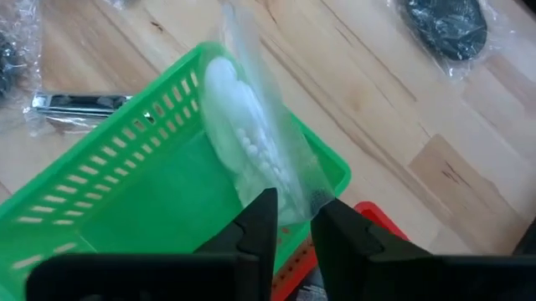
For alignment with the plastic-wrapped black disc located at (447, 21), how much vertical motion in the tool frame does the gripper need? Up 3.2 inches.
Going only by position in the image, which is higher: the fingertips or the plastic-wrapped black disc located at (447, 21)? The plastic-wrapped black disc located at (447, 21).
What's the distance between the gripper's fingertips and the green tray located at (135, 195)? About 4.9 inches.
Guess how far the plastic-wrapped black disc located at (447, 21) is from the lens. About 9.8 inches.
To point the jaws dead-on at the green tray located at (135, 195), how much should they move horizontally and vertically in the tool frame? Left 3.9 inches / down 1.4 inches.
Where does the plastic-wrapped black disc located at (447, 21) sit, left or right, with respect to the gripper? Right.
